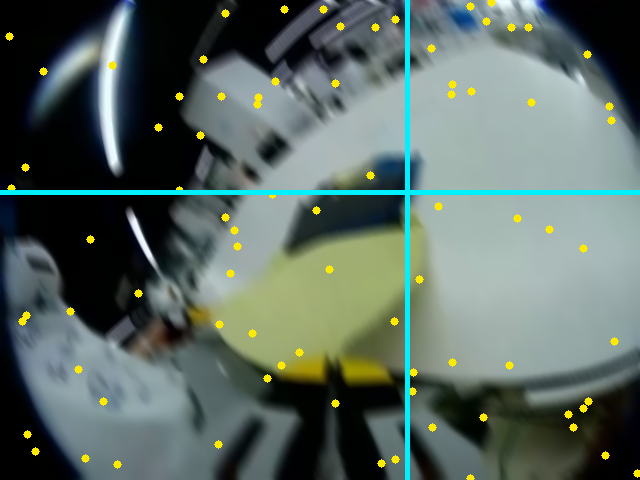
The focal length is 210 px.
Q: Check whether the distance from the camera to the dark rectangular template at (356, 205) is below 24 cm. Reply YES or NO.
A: NO
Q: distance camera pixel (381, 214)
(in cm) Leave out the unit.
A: 30.1
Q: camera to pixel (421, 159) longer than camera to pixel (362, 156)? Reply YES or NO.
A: NO
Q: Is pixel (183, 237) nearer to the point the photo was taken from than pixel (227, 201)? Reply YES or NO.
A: YES
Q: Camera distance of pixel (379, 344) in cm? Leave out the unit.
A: 21.8
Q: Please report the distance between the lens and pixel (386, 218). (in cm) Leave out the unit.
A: 29.3
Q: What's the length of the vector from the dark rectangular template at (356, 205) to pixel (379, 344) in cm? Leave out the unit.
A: 23.8
